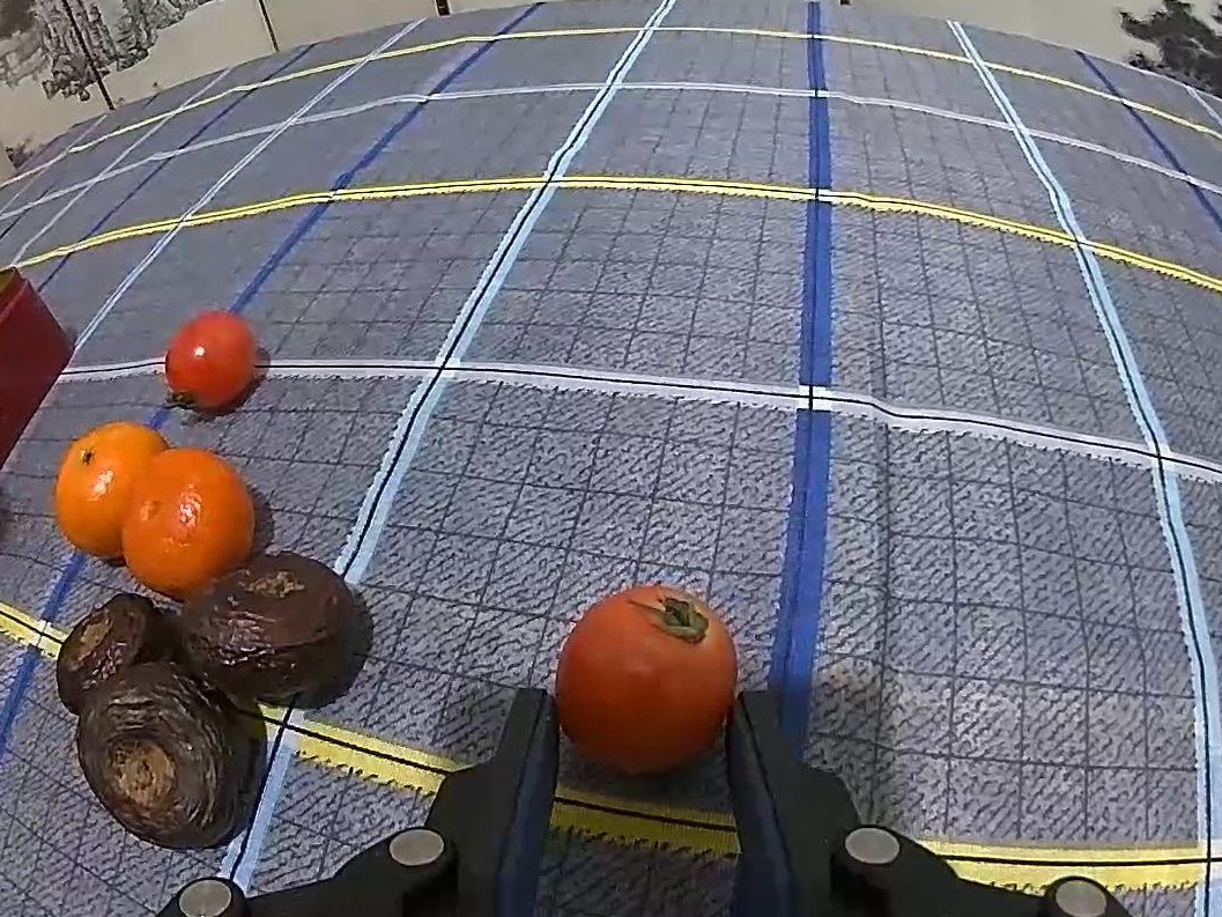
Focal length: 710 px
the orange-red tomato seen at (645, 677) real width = 0.028 meters.
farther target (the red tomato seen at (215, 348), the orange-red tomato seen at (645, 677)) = The red tomato.
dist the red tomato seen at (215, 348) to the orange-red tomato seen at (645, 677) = 0.169 meters.
